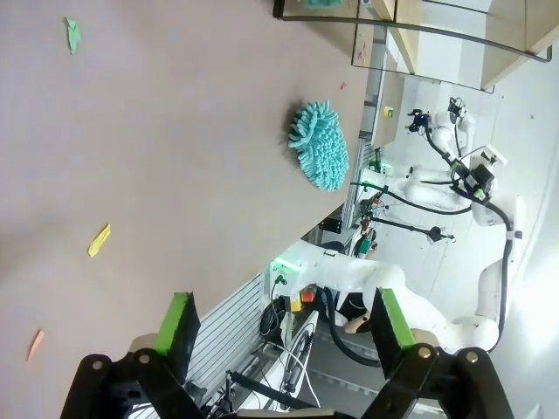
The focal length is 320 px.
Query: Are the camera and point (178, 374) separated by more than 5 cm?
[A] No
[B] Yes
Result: [B]
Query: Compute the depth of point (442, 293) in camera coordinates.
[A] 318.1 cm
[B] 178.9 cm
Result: [A]
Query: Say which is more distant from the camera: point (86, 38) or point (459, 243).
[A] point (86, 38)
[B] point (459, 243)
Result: [B]
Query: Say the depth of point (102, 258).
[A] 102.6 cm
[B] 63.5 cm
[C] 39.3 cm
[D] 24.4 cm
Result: [D]
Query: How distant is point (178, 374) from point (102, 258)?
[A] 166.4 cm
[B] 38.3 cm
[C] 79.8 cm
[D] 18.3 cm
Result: [D]
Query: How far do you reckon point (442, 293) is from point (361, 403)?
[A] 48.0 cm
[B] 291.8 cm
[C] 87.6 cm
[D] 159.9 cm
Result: [D]
